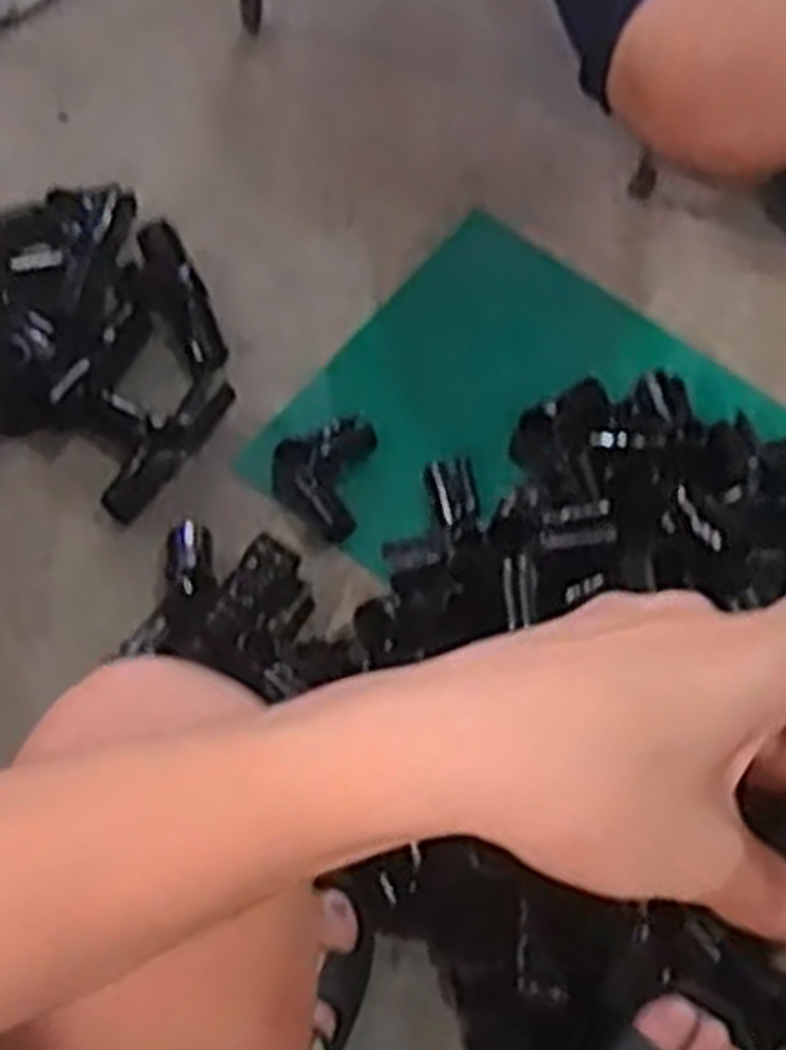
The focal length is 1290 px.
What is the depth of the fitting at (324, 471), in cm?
96.2
